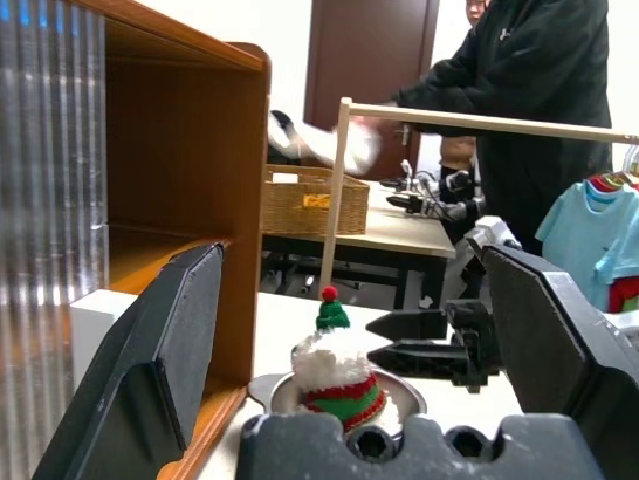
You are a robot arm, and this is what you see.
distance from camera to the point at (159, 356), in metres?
Around 0.070 m.
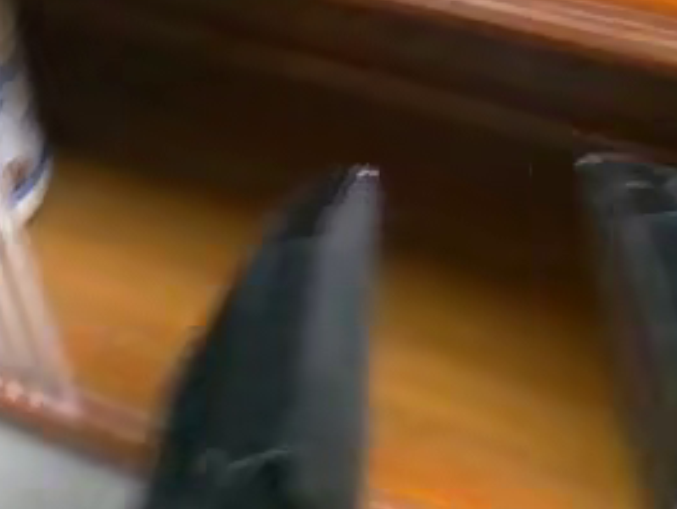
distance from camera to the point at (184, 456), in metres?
Around 0.082 m.
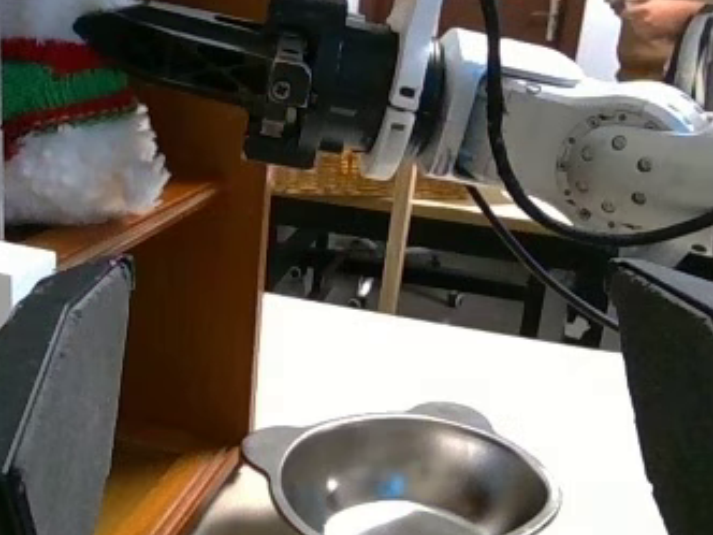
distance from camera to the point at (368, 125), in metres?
Around 0.281 m.
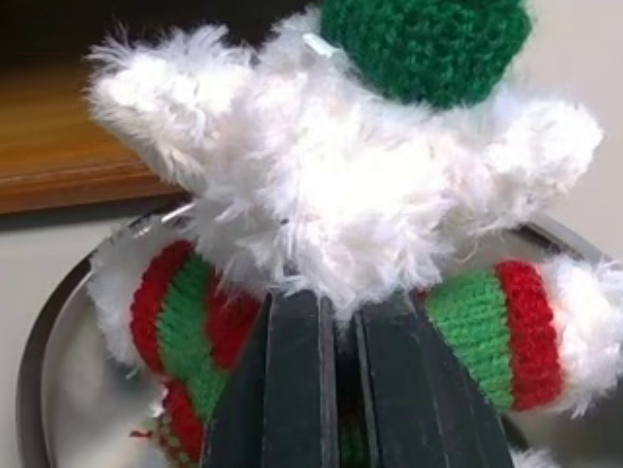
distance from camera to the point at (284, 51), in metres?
Around 0.127 m.
